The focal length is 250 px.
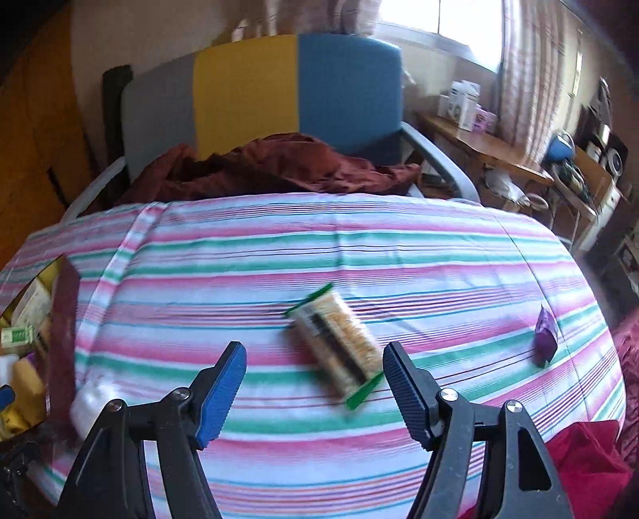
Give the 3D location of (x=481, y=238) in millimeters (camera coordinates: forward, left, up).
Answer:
(332, -275, 67)

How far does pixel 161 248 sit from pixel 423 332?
0.355 metres

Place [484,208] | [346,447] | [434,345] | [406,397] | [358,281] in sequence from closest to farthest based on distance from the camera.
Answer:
[406,397] < [346,447] < [434,345] < [358,281] < [484,208]

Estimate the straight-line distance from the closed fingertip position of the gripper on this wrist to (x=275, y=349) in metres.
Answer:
0.104

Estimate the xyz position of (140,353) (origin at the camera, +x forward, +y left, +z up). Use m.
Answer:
(0.205, 0.183, -0.078)

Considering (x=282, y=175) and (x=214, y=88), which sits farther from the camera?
(x=214, y=88)

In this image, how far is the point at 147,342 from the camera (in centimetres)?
21.4

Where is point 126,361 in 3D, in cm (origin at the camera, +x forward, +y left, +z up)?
(19.6, 20.1, -8.8)

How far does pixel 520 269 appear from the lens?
0.952 feet

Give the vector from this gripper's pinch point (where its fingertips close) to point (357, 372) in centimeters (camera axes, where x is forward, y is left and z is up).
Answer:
(6.1, -3.5, -4.0)

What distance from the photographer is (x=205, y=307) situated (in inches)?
9.75

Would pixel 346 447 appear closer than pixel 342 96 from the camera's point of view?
Yes

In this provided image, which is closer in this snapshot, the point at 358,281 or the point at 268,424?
the point at 268,424

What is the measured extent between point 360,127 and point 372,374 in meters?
0.819

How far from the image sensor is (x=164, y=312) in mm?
240

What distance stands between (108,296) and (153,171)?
0.358 meters

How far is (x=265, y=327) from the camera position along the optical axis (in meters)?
0.236

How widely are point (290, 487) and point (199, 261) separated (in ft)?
0.888

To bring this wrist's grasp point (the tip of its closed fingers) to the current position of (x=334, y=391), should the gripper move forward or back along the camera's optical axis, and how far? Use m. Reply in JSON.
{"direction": "forward", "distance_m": 0.067}

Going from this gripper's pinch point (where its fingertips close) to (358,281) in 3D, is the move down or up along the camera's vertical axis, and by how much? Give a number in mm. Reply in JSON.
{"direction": "up", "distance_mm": 34}

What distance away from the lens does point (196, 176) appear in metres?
0.473

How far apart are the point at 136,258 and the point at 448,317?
0.424 metres

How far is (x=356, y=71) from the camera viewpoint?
60.2cm

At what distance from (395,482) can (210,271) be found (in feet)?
0.960

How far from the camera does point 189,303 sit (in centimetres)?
24.9

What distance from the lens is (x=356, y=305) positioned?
255mm

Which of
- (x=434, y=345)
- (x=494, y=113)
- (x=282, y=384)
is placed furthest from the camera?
(x=494, y=113)
